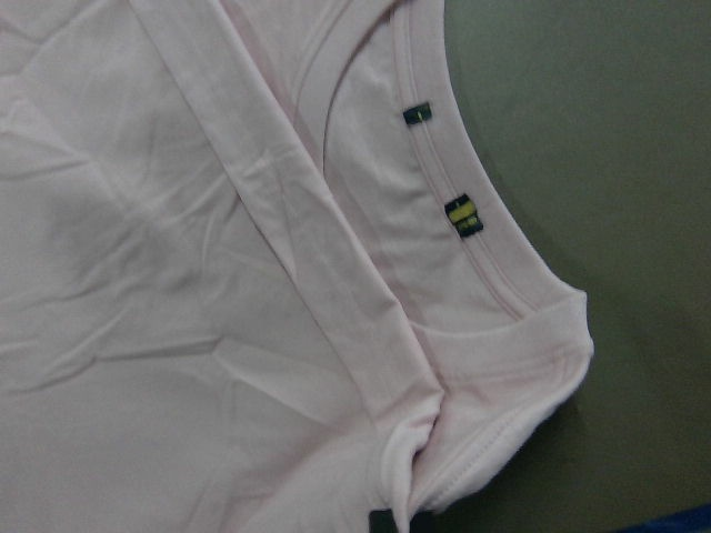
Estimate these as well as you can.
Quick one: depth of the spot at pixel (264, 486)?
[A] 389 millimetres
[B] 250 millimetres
B
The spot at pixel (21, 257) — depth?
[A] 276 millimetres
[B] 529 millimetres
A
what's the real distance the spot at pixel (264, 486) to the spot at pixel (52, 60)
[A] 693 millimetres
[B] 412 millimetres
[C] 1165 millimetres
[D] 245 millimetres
D
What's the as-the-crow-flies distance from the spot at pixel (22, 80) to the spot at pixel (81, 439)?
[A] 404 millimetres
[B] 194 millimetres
B
